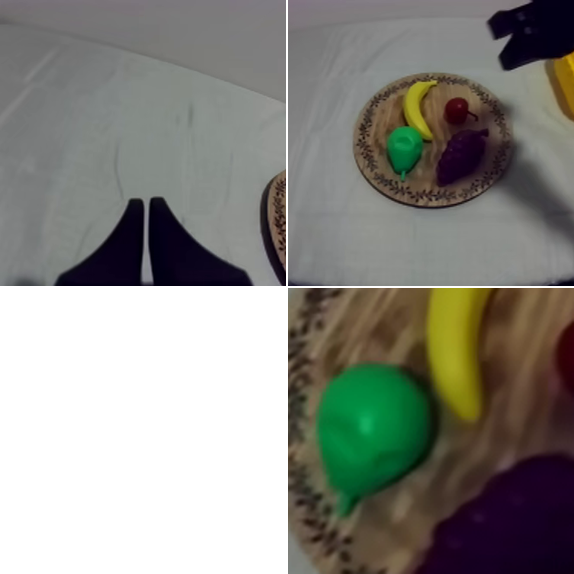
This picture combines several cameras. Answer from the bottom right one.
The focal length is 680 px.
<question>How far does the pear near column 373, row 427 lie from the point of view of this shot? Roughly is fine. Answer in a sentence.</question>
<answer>The pear near column 373, row 427 lies at roughly 35 centimetres from the camera.</answer>
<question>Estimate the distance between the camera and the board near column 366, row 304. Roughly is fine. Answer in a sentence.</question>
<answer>The range from the camera to the board near column 366, row 304 is 42 centimetres.</answer>
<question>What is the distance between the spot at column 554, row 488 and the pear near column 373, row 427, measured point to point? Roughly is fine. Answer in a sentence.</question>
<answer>Between the spot at column 554, row 488 and the pear near column 373, row 427, the distance is 10 centimetres.</answer>
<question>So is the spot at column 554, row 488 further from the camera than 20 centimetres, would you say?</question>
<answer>yes</answer>
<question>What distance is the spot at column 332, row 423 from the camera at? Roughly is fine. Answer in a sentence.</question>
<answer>Looking through the camera, the spot at column 332, row 423 is about 36 centimetres away.</answer>
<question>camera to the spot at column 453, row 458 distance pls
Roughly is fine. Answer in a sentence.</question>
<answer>The z-distance from the camera to the spot at column 453, row 458 is 39 centimetres.</answer>
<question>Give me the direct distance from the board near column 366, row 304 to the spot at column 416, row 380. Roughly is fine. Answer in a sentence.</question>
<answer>Taking depth into account, the board near column 366, row 304 and the spot at column 416, row 380 are 6 centimetres apart.</answer>
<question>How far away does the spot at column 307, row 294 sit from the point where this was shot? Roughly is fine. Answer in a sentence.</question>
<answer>The spot at column 307, row 294 appears at a camera distance of 43 centimetres.</answer>
